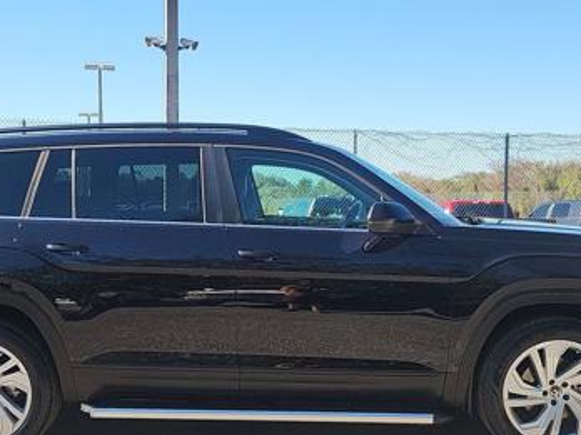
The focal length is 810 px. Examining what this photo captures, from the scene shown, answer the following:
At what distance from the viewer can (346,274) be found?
176 inches

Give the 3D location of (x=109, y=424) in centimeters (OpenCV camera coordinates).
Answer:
(-120, 137, 525)

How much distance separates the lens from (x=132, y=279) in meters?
4.46

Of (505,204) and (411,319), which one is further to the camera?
(505,204)

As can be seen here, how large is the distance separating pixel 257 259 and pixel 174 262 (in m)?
0.46

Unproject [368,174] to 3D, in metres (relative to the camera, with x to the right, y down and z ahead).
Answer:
(0.45, -0.25, 4.74)

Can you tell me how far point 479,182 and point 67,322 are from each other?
1368 cm

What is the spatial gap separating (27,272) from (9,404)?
75cm

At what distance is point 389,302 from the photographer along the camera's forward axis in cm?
447

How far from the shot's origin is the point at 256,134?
482cm

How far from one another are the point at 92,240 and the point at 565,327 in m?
2.68

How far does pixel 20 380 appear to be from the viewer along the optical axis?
444 centimetres

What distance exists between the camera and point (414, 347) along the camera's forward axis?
448 centimetres

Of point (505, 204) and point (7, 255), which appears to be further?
point (505, 204)

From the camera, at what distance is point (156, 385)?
4.51 meters

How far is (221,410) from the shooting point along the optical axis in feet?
14.7

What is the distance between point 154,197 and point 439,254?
5.39ft

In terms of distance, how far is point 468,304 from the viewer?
4.48 metres

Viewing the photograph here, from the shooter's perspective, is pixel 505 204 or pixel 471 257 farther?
pixel 505 204

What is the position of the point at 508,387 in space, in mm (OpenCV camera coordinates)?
(1214, 950, 4500)

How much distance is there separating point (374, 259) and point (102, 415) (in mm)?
1757
